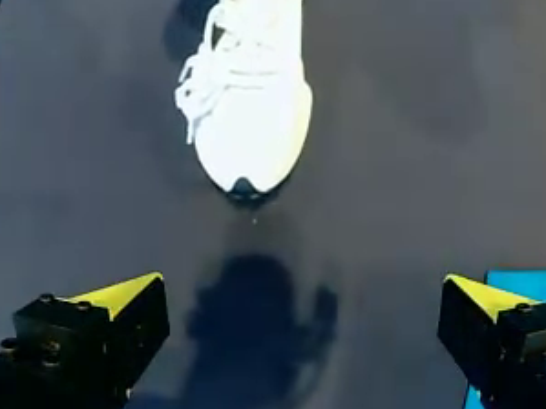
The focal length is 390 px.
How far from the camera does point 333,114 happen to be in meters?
0.37

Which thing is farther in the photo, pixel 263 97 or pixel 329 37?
pixel 329 37

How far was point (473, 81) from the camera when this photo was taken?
0.37m

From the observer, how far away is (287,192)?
0.36 m

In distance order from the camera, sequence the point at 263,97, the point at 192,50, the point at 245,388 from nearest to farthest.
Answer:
the point at 263,97, the point at 245,388, the point at 192,50

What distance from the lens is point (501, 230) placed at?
0.36 metres

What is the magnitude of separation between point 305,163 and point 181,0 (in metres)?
0.23

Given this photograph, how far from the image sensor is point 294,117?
0.30 metres

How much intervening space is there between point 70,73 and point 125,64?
0.07m

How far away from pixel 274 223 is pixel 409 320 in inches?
6.49

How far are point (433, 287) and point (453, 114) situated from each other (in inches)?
7.26

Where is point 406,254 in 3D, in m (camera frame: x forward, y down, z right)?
(0.358, 0.052, 0.128)

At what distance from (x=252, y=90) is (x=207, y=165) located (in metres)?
0.07

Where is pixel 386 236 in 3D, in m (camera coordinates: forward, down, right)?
(0.360, 0.033, 0.108)

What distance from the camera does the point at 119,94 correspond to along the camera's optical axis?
0.37 meters

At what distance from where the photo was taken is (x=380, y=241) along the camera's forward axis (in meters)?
0.36

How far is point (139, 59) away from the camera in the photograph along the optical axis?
0.37 m

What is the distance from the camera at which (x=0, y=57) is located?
371 millimetres

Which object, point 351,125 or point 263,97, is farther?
point 351,125

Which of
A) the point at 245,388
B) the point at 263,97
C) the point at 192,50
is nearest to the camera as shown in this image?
the point at 263,97

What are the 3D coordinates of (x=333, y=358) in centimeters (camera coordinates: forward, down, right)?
(35.0, 15.1, 5.5)

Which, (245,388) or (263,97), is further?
(245,388)

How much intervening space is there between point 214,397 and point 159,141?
25.8 cm
